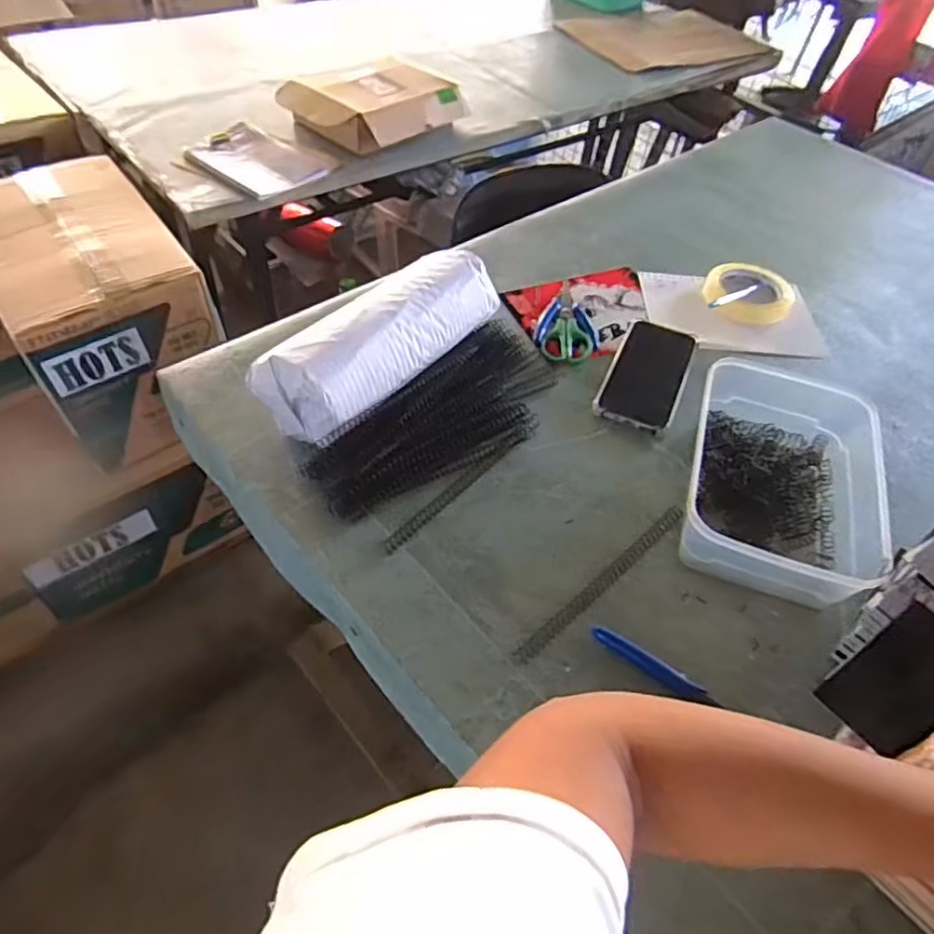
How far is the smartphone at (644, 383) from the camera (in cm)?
69.3
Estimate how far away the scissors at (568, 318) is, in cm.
74.8
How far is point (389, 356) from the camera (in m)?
0.577
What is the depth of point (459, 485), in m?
0.580
